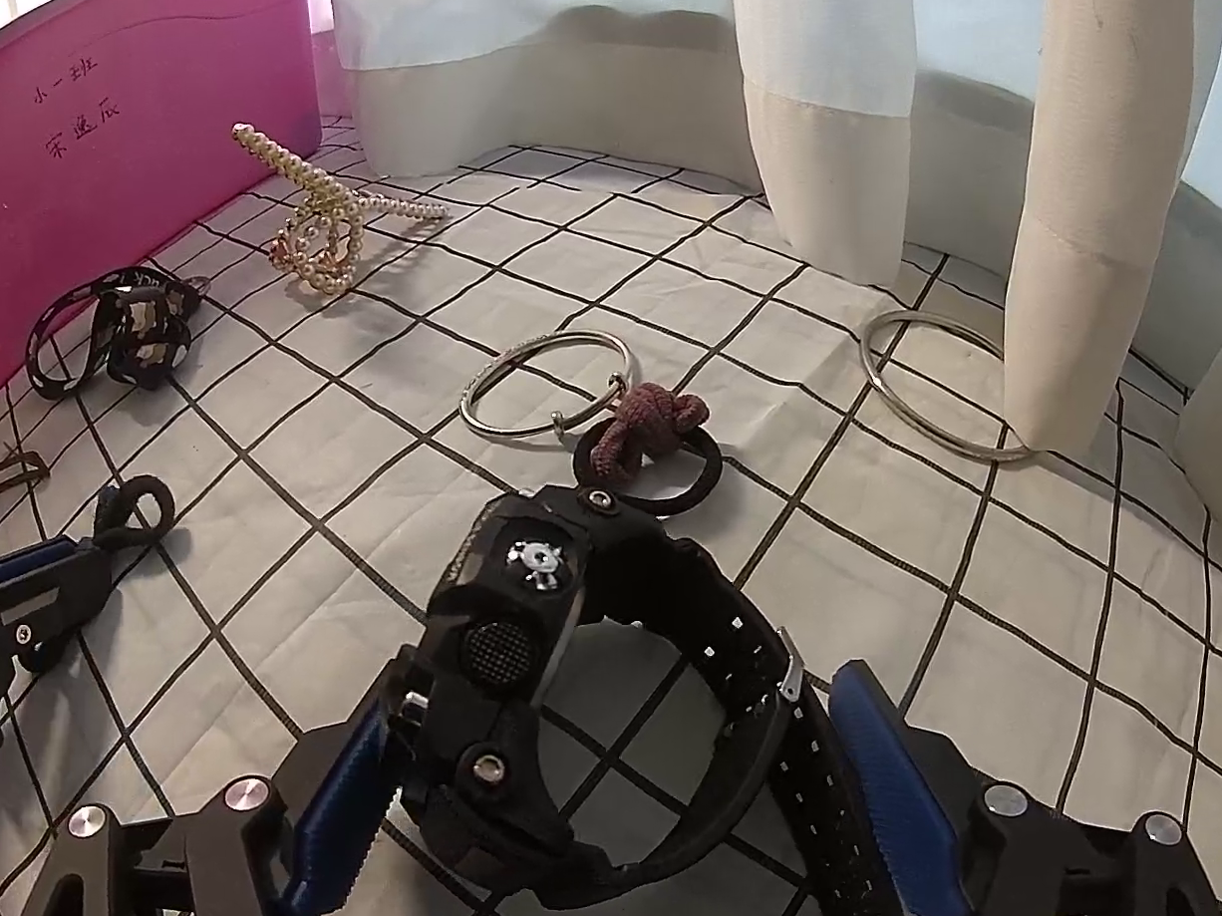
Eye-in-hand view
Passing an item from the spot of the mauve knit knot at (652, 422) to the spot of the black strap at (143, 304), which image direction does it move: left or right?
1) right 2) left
2)
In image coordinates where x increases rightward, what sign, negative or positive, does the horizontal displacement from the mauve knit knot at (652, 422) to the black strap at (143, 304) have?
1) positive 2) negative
2)
